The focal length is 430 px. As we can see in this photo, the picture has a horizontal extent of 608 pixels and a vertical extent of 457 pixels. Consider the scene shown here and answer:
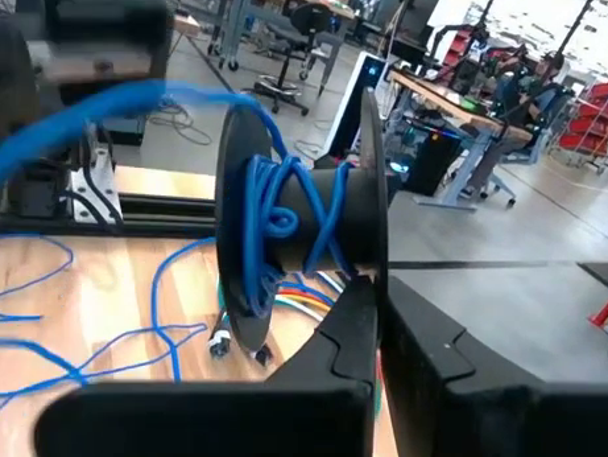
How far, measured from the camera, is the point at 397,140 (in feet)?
11.391

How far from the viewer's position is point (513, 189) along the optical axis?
4.275 meters

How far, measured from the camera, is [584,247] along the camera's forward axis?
3465mm

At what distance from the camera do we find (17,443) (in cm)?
31.1

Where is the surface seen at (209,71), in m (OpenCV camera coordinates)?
(-0.901, -1.498, 4.078)

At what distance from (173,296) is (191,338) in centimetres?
6.2

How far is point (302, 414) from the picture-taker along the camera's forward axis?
3.3 centimetres

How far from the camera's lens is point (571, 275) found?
114.27 inches

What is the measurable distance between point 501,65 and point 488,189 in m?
1.156

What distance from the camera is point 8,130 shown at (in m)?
0.140

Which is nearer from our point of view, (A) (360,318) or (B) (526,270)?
(A) (360,318)

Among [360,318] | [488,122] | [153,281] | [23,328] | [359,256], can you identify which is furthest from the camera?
[488,122]

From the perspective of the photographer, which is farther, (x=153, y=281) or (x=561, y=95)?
(x=561, y=95)

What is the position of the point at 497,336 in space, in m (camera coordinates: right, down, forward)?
(0.949, 0.525, 2.003)

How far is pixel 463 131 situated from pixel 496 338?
1.721 m

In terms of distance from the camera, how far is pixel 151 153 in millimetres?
2436

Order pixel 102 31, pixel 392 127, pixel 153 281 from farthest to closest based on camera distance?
1. pixel 392 127
2. pixel 153 281
3. pixel 102 31

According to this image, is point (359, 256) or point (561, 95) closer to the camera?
point (359, 256)

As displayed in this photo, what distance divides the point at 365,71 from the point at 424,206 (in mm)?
1264

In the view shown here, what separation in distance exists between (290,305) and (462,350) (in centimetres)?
45.5

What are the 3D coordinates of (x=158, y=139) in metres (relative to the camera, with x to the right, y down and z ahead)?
(-0.881, -0.546, 2.635)

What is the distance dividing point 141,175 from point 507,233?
314.9cm

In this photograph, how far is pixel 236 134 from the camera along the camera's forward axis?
0.392ft
